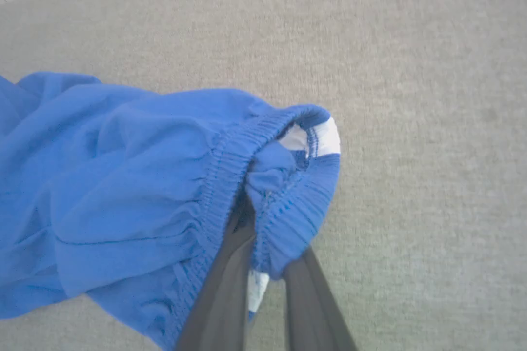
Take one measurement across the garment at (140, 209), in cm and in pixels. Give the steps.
Physical size: about 13.3 cm
Endpoints: (126, 323), (155, 93)
Size in pixels = sqrt((155 - 126)^2 + (323 - 93)^2) = 232 px
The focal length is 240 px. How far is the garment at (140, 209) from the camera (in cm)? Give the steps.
Distance = focal length * physical size / size in pixels = 240 * 13.3 / 232 = 13.8 cm
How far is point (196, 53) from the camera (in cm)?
18.4
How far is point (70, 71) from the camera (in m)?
0.21
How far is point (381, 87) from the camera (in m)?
0.14
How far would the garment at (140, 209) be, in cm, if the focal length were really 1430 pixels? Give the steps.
Distance = focal length * physical size / size in pixels = 1430 * 13.3 / 232 = 82.0 cm
